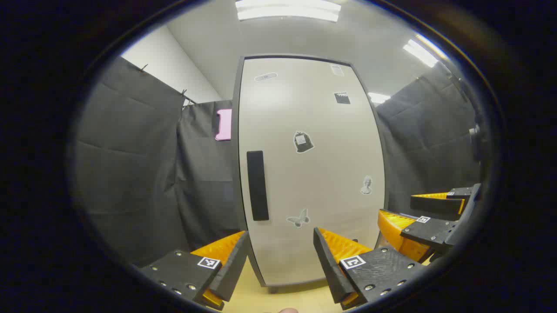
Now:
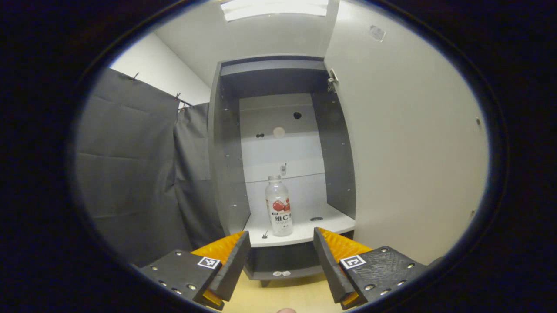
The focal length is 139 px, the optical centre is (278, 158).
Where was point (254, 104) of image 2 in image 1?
hidden
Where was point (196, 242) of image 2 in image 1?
[196, 245]
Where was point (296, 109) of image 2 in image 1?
hidden
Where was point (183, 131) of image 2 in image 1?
[187, 129]
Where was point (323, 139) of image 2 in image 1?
hidden
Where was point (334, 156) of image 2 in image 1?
hidden
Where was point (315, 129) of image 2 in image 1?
hidden
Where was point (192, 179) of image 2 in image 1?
[193, 179]
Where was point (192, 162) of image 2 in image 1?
[195, 162]
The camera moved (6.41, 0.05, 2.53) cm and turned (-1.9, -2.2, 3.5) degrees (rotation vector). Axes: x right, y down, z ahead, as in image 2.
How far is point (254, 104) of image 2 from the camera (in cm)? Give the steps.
Same point in image 1: hidden, so can't triangulate
Estimated depth ~ 59.4 cm
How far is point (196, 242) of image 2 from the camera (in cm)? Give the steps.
Same point in image 1: (196, 245)
Lens distortion: too large to triangulate
Estimated depth ~ 75.8 cm
